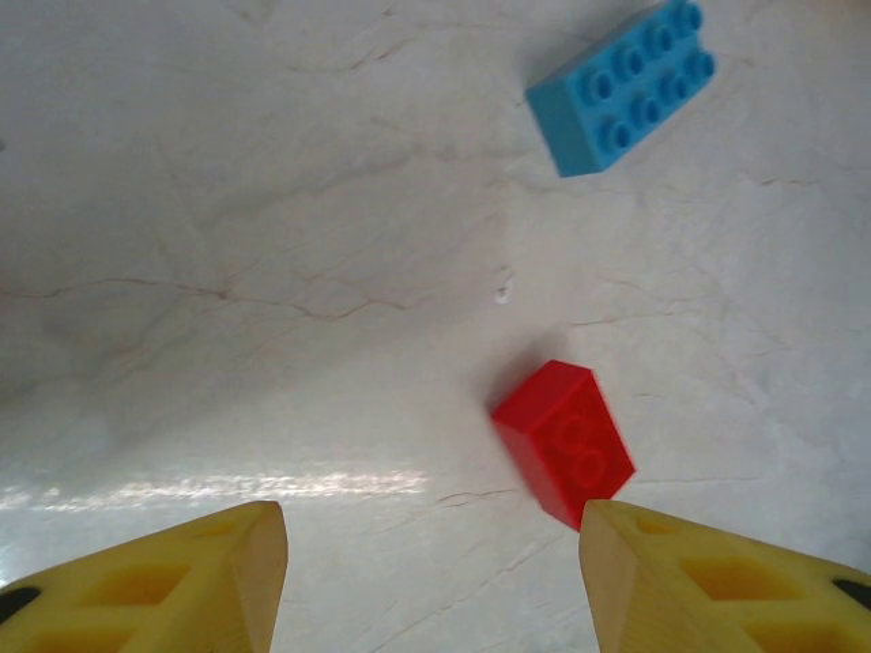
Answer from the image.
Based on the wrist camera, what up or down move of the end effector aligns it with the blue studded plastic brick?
0.066 meters up.
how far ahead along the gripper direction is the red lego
Around 0.070 meters.
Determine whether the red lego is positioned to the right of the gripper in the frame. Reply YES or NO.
YES.
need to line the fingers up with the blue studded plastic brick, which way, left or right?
Right.
